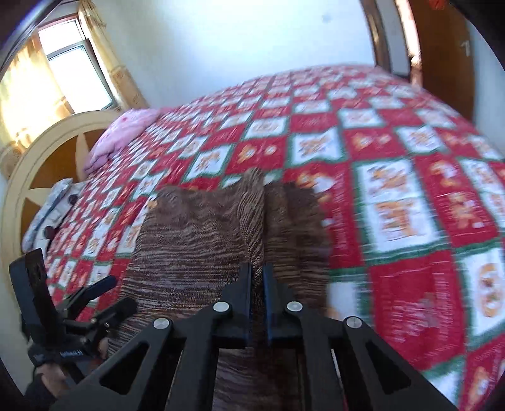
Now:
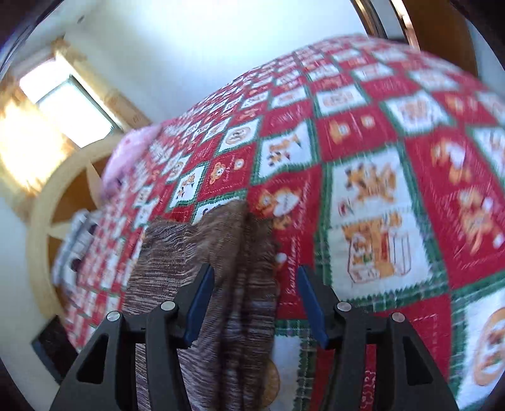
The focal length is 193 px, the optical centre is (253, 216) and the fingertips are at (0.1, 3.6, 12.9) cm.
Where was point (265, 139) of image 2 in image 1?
[296, 134]
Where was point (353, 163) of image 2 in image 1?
[376, 165]
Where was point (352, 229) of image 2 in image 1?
[380, 206]
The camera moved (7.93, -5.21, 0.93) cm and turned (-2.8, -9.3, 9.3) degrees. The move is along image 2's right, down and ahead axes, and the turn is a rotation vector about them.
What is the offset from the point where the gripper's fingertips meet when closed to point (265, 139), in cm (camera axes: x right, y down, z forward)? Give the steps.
In image 1: (296, 134)
Lens distortion: small
Without the rotation = (296, 134) rotated by (2.8, 9.3, -9.3) degrees = (316, 110)
Parallax in x = 316 − 265 = 51 px
Pixels from centre = 316 − 253 = 63 px
Depth = (focal length × move right − pixels from centre × move ahead) ÷ parallax = (193 × 7.93 − 63 × 0.93) ÷ 51 = (1530.49 − 58.59) ÷ 51 = 1471.9 ÷ 51 = 28.9 cm
Right of the camera ≈ 1.9 cm
Down from the camera ≈ -12.2 cm
Offset = (right, down, depth) − fingertips = (1.9, -12.2, 28.9) − (0.1, 3.6, 12.9) = (1.8, -15.8, 16.0) cm
Is that point where the fingertips would close? no
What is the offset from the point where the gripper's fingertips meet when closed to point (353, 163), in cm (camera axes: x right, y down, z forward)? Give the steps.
In image 1: (376, 165)
Lens distortion: too large to triangulate
Depth by eye ≈ 17.0 cm
Right of the camera ≈ 10.0 cm
Down from the camera ≈ -5.2 cm
Offset = (right, down, depth) − fingertips = (10.0, -5.2, 17.0) − (0.1, 3.6, 12.9) = (9.9, -8.8, 4.1) cm
Is that point where the fingertips would close? no
